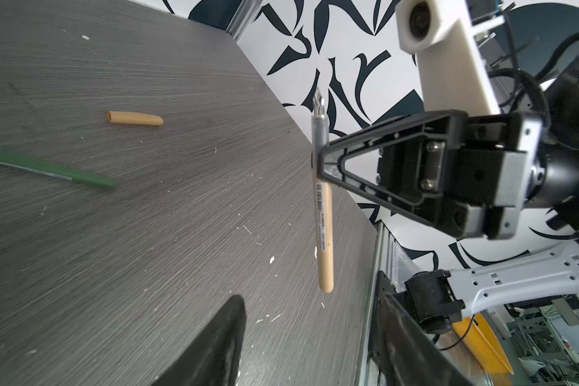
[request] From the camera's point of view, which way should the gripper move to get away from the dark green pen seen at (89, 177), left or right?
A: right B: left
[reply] A
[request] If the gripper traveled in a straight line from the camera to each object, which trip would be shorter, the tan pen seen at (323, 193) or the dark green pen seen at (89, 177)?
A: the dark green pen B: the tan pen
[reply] B
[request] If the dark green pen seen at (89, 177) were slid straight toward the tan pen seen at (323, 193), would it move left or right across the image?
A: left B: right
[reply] B
